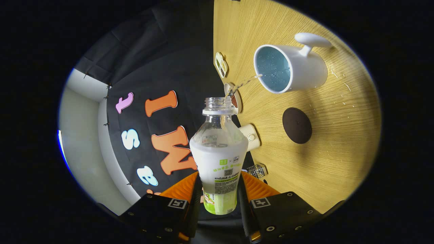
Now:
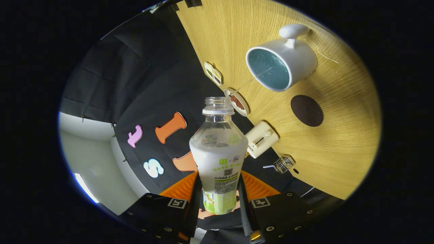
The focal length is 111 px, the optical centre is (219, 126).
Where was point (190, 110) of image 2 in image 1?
[185, 92]
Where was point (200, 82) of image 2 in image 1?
[205, 70]
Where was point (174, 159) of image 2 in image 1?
[153, 135]
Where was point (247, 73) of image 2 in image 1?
[252, 72]
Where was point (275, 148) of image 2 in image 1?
[253, 154]
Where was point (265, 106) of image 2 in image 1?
[258, 110]
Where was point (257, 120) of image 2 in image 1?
[246, 122]
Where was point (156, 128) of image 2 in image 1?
[147, 101]
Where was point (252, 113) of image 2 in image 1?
[243, 113]
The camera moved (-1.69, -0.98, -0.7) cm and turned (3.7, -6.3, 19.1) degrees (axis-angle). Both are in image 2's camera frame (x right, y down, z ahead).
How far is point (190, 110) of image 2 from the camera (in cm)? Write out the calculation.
In image 1: (185, 92)
Lens distortion: too large to triangulate
Depth: about 83.4 cm
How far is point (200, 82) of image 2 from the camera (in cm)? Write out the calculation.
In image 1: (205, 70)
Lens distortion: too large to triangulate
Depth: about 85.8 cm
